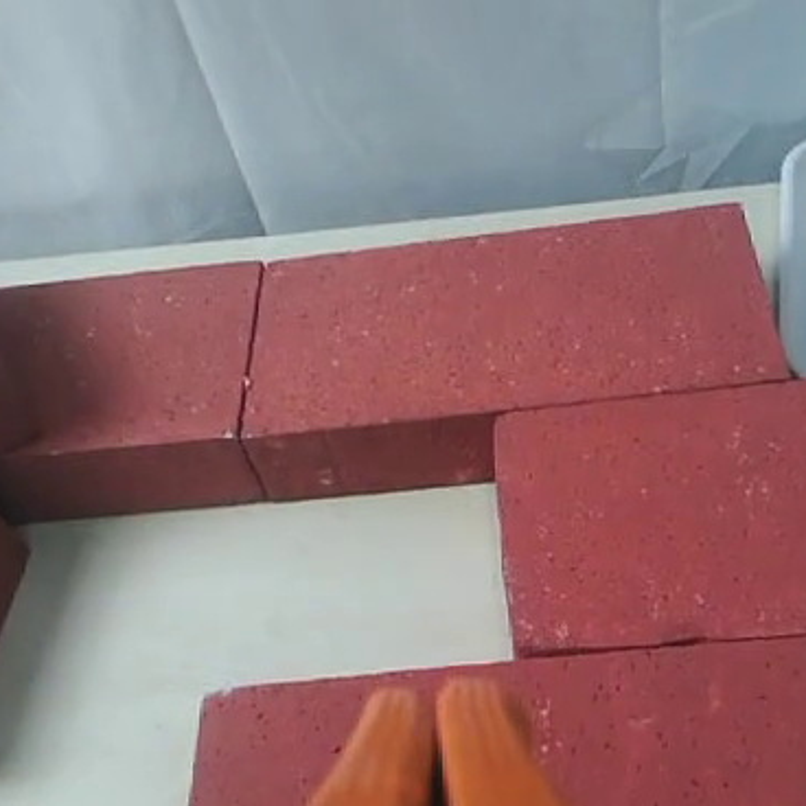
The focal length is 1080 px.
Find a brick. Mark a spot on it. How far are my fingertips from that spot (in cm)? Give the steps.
Where the fingertips would meet: pixel (440, 766), depth: about 12.0 cm
Brick: pixel (393, 351), depth: about 49.1 cm
Ahead = object depth - fingertip depth = 49.1 - 12.0 = 37.1 cm
Right of the fingertips: about -2.3 cm
Down from the fingertips: about -9.0 cm
Straight-line distance = sqrt(ahead^2 + right^2 + down^2) = sqrt(37.1^2 + (-2.3)^2 + (-9.0)^2) = 38.2 cm
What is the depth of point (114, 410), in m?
0.49
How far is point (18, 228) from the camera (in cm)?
68.7
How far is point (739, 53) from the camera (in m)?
0.57
